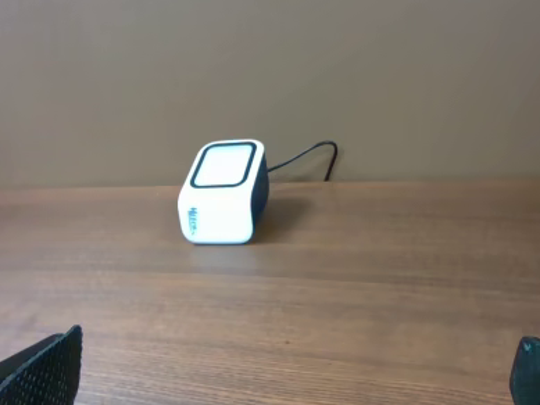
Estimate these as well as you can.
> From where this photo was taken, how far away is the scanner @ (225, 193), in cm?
~51.6 cm
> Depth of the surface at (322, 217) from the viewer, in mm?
~556 mm
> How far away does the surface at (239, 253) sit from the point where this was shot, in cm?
~51.1 cm
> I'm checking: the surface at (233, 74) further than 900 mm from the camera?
nope
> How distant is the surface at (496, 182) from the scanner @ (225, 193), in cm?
~34.8 cm
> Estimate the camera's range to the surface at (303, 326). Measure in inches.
~15.1 in
